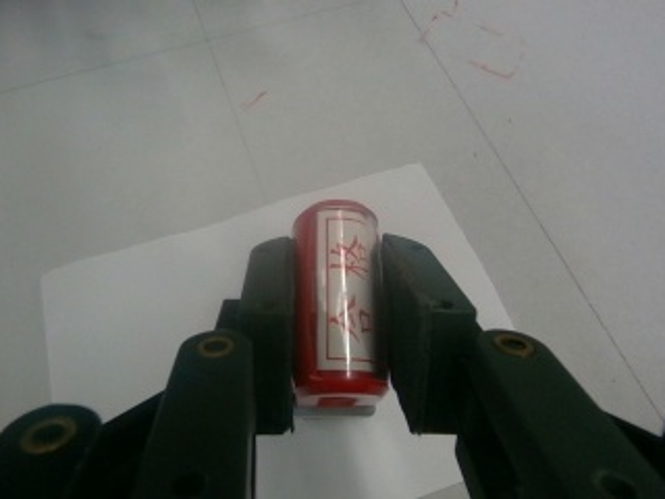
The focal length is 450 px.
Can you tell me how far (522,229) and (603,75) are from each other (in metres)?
0.088

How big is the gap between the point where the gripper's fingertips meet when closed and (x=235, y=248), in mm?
57

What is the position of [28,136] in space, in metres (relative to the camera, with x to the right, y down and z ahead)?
(-0.122, -0.045, 0.170)

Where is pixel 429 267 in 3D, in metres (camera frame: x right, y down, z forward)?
(0.018, 0.003, 0.088)

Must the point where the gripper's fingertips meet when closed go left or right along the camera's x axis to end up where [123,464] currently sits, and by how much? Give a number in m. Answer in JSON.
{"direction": "left", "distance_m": 0.029}

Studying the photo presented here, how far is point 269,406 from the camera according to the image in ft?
0.247

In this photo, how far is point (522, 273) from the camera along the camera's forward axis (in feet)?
0.532

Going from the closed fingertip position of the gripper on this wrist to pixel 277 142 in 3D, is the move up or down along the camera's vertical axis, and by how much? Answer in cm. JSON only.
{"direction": "up", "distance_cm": 4.9}

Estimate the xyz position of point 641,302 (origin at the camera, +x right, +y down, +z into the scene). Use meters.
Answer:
(0.104, 0.018, 0.161)

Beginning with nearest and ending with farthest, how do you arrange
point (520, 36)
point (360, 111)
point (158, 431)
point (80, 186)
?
point (158, 431) < point (80, 186) < point (360, 111) < point (520, 36)

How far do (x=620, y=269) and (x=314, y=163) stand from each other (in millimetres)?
115

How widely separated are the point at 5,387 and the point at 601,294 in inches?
7.81

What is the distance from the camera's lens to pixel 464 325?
0.074 metres

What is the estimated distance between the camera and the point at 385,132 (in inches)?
7.19

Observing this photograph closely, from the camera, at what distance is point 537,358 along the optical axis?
69 millimetres

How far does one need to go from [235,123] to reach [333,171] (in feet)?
0.147

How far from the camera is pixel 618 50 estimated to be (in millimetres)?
208

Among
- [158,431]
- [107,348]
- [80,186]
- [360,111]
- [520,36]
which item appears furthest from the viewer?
[520,36]

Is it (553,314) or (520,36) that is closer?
(553,314)

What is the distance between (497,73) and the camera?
0.199 metres

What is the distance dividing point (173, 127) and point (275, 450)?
126mm

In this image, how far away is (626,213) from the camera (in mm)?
175

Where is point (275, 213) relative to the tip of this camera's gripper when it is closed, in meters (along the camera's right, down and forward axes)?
(-0.021, -0.020, 0.052)

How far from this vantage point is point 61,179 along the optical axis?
0.164 metres

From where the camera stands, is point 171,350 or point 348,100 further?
point 348,100

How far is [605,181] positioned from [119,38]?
0.211m

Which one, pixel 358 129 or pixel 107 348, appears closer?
pixel 107 348
